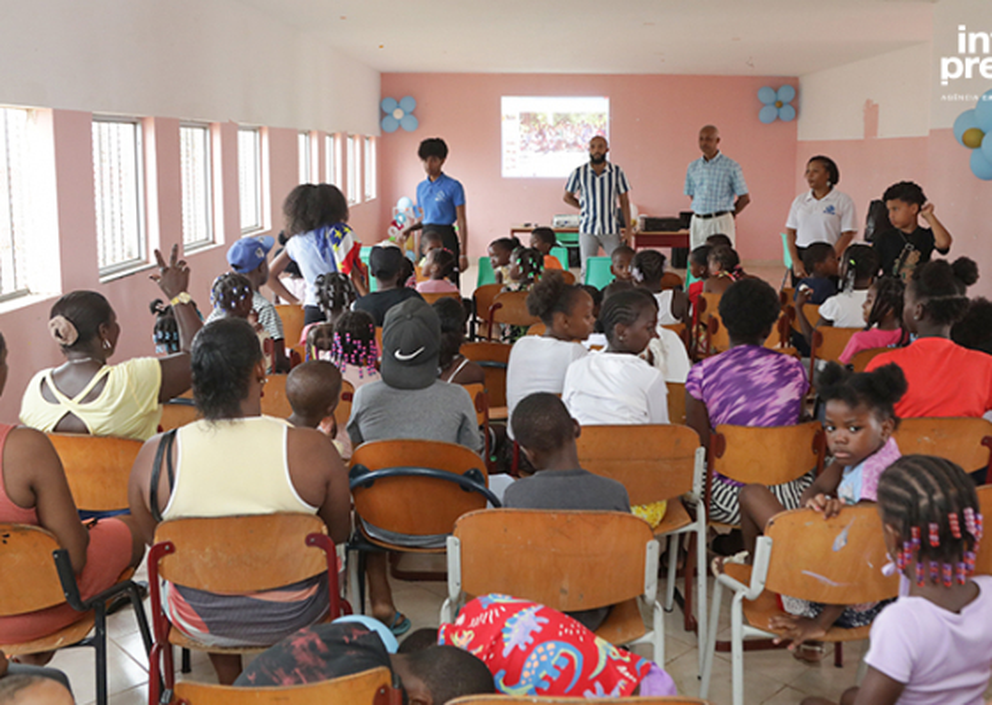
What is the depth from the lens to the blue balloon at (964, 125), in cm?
684.6
